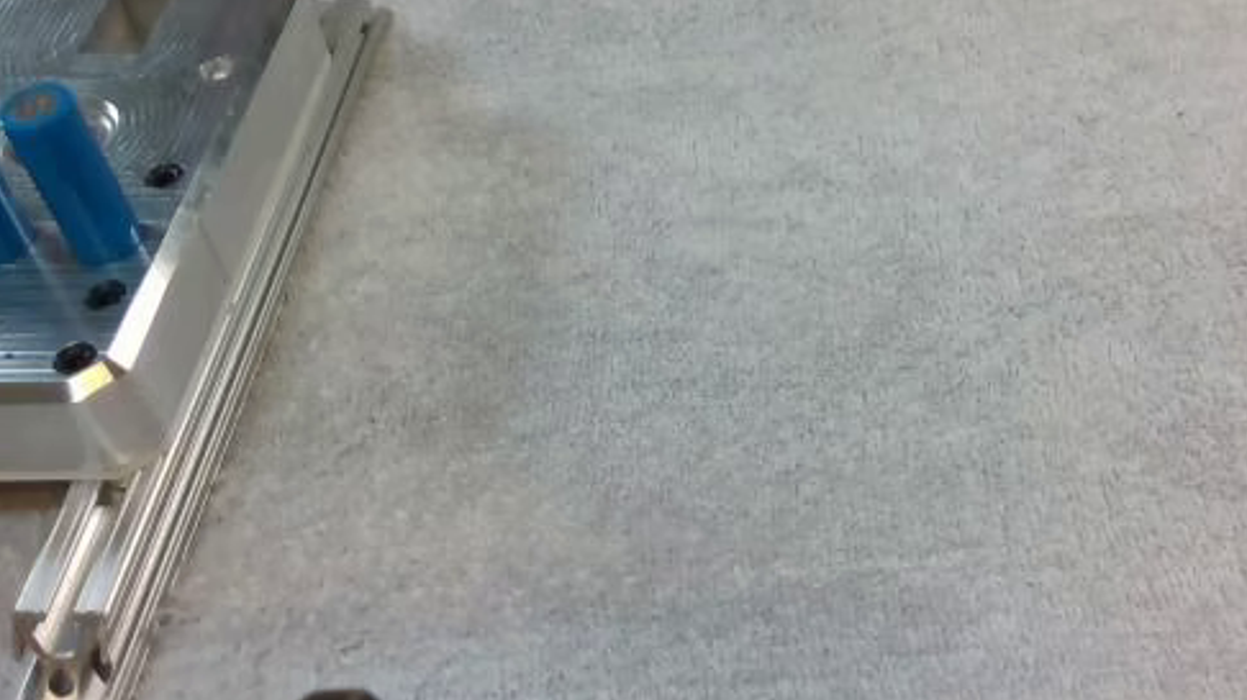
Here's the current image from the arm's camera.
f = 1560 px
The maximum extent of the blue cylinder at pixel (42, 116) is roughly 2 in.
